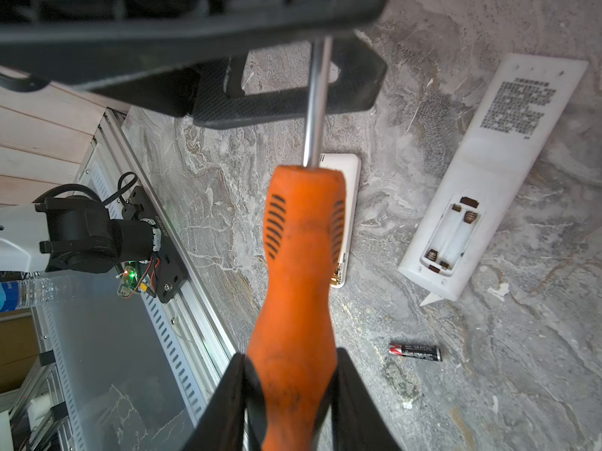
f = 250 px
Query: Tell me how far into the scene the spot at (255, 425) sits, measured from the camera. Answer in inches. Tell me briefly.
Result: The camera is separated from the spot at (255, 425) by 2.9 inches.
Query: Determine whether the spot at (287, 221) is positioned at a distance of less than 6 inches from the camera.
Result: yes
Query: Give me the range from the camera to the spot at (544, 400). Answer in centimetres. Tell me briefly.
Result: The distance from the camera to the spot at (544, 400) is 19.9 centimetres.
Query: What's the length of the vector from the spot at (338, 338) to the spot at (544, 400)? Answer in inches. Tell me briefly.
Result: Taking depth into account, the spot at (338, 338) and the spot at (544, 400) are 6.2 inches apart.
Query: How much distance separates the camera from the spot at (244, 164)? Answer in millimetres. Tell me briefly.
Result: The camera is separated from the spot at (244, 164) by 334 millimetres.
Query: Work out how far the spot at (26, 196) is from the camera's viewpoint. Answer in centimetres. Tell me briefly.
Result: The spot at (26, 196) has a depth from the camera of 52.8 centimetres.
